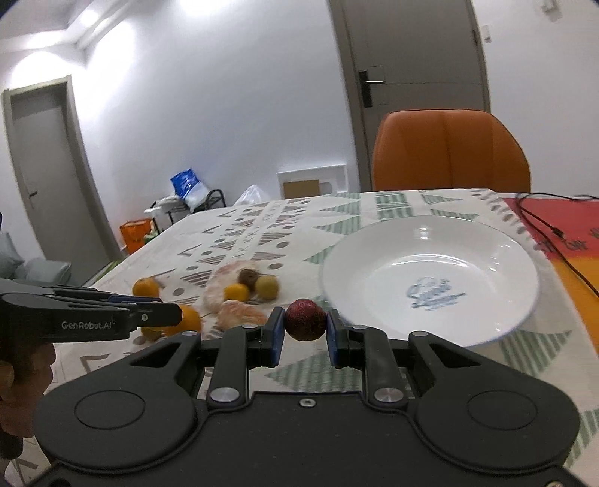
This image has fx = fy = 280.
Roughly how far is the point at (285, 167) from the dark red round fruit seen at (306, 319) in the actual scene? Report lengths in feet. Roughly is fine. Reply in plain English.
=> Between the point at (285, 167) and the dark red round fruit seen at (306, 319), the distance is 6ft.
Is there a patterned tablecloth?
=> Yes, on the table.
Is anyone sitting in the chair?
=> No, the chair is empty.
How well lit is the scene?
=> The room is brightly lit, with glare on the white wall.
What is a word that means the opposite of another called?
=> An antonym
